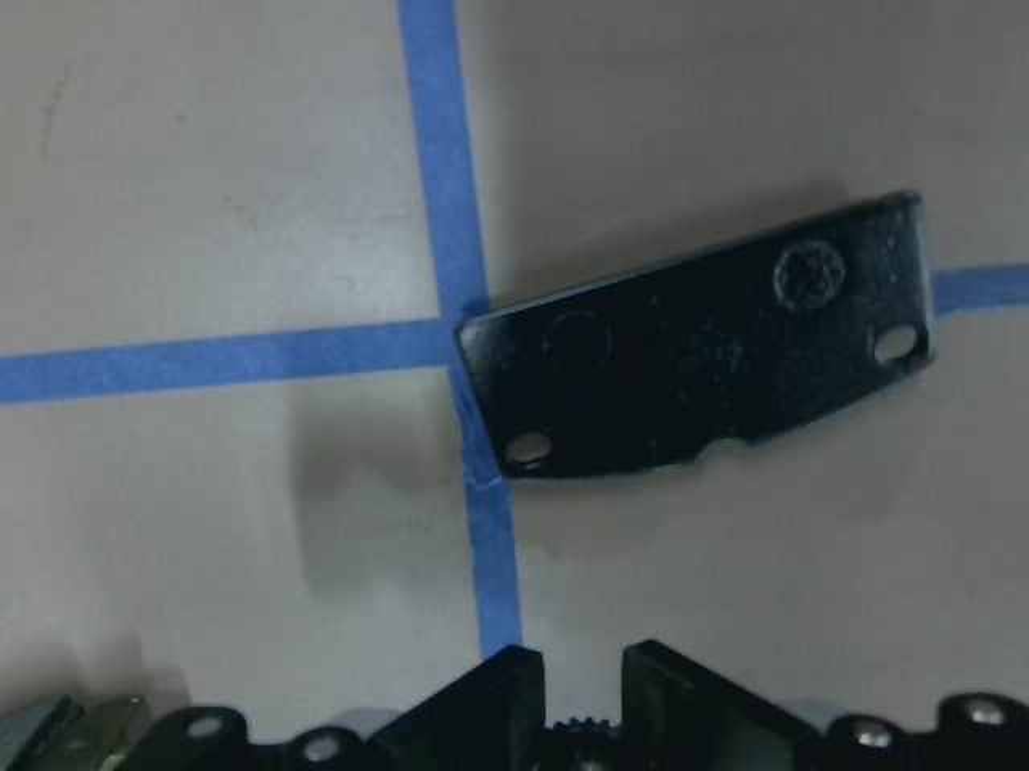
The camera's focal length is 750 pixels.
Query: What's the biggest dimension of the flat black plate? I need it in cm. Leave out the unit.
Result: 8.9
Query: what is distance of the flat black plate to the camera
I need it in cm. Leave out the unit.
Result: 14.3
Query: The flat black plate less wide than 2 cm? Answer yes or no.
Result: no
